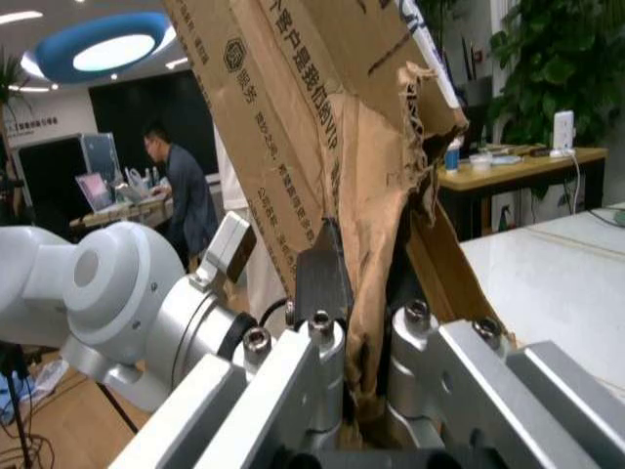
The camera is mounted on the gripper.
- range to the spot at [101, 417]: 1.80 meters
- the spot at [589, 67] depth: 2.11 meters
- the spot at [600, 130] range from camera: 2.32 meters
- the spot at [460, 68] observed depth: 3.51 meters
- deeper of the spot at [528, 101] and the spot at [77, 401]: the spot at [528, 101]
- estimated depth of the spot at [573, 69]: 2.11 meters
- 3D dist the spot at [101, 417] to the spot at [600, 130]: 3.65 meters
